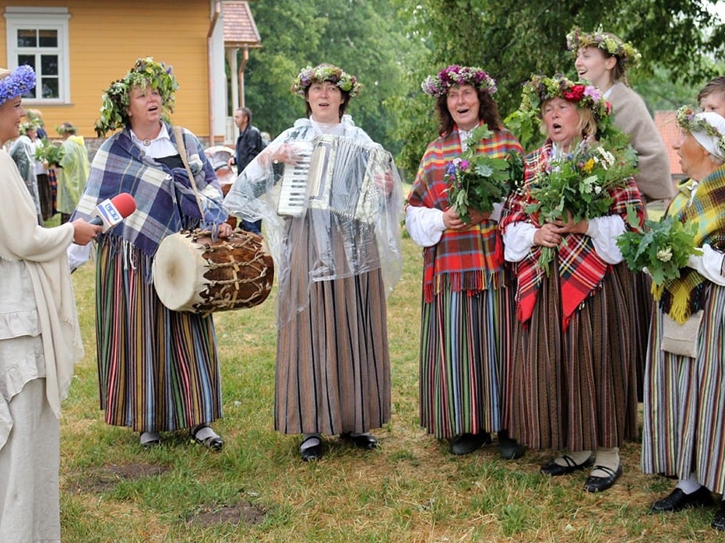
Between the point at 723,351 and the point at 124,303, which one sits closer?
the point at 723,351

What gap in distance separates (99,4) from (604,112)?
19.2m

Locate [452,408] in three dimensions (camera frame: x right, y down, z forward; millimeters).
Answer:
(515, 784, 5872)

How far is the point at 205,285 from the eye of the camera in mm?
5542

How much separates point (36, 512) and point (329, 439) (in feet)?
7.59

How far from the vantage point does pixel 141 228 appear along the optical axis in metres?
5.91

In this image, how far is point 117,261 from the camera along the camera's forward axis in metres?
5.97

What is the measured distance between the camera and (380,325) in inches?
235

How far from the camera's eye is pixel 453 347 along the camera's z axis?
583 cm

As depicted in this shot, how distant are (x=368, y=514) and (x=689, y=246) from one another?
6.59 feet

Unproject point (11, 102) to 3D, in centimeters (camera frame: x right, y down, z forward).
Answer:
(-139, -67, 411)

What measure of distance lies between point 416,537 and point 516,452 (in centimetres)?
129

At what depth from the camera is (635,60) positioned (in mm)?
5801

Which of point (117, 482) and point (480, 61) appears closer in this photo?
point (117, 482)

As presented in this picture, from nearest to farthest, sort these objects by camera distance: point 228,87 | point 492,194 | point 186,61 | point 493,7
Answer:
point 492,194 → point 493,7 → point 186,61 → point 228,87

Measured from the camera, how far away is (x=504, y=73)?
13.0 meters

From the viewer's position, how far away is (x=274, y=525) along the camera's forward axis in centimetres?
495

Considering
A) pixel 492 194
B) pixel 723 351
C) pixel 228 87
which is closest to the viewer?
pixel 723 351

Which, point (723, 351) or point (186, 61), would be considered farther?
point (186, 61)

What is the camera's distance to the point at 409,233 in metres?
6.08

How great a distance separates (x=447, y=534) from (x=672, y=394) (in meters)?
1.24

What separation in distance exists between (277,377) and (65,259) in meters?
1.88

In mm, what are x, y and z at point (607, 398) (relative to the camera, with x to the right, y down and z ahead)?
(1265, 657, 5290)
